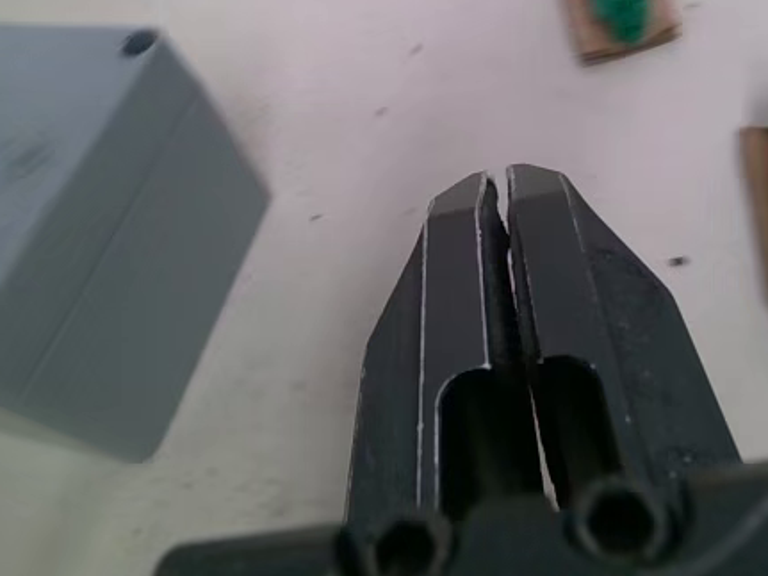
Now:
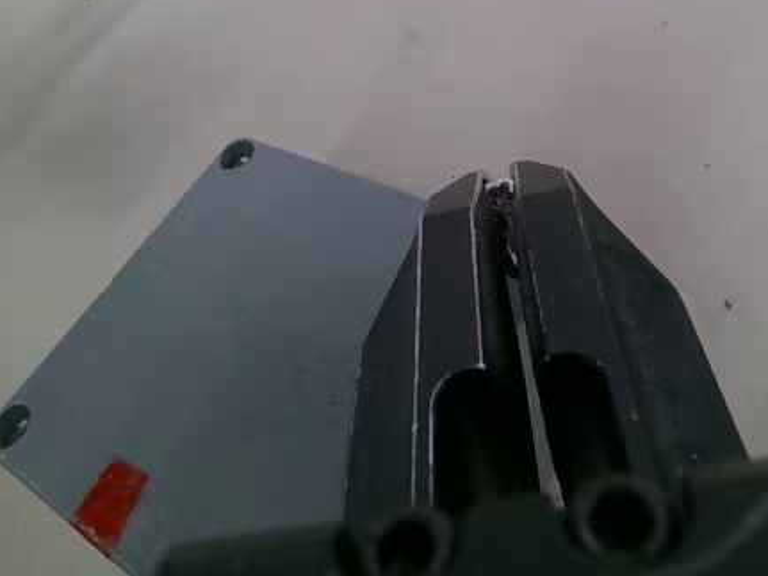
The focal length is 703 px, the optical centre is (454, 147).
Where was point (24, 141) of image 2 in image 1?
out of view
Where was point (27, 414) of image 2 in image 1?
on the gripper
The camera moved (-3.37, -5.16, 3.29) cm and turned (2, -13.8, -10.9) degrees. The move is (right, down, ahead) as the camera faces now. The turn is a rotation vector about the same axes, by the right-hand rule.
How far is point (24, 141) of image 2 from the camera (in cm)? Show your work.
Match in image 1: out of view, so can't triangulate
Depth by eye ≈ 22.7 cm
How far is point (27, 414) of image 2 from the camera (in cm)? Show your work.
Match in image 1: it moves with the camera, so can't triangulate
Depth by eye ≈ 11.8 cm
